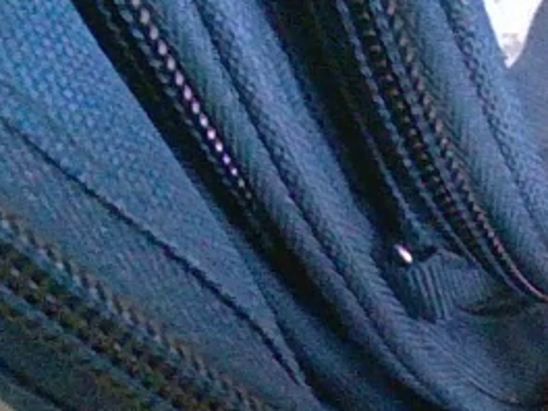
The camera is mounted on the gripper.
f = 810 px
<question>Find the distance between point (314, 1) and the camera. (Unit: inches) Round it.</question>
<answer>Approx. 3 in</answer>
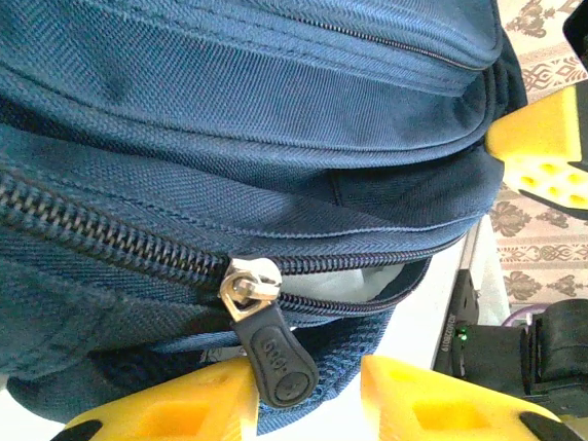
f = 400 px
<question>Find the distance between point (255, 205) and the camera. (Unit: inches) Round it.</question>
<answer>Approx. 4 in</answer>
